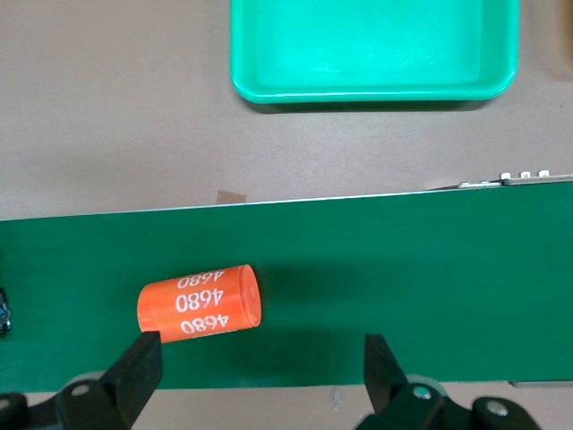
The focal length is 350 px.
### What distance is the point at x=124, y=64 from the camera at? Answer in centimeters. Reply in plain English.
34.9 cm, roughly.

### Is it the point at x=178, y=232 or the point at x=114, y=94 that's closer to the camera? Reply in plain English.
That's the point at x=178, y=232.

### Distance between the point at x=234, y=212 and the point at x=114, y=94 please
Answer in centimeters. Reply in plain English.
Roughly 19.7 cm.

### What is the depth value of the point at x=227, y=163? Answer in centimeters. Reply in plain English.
Depth: 34.5 cm.

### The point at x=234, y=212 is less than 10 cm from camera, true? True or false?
False.

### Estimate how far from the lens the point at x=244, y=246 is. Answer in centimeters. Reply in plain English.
Roughly 27.4 cm from the viewpoint.

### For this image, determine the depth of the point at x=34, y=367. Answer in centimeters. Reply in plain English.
It's 29.2 cm away.

